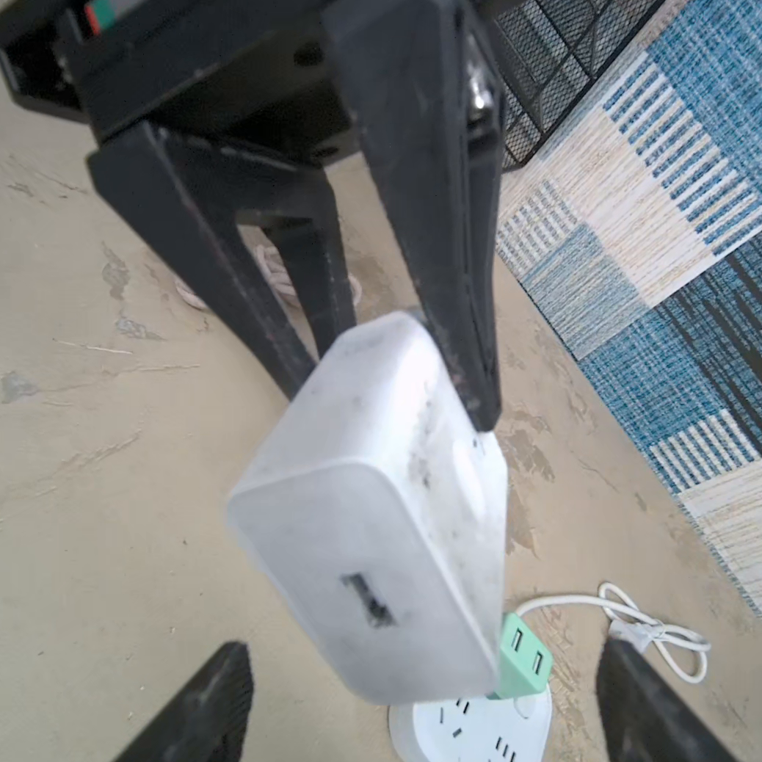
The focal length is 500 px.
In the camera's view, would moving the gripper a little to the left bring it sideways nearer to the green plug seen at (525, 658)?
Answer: No
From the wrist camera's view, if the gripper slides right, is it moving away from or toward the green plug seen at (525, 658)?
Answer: Toward
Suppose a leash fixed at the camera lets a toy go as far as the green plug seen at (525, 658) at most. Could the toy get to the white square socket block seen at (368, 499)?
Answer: Yes
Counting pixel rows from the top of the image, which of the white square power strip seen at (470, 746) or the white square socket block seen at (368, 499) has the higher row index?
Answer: The white square power strip
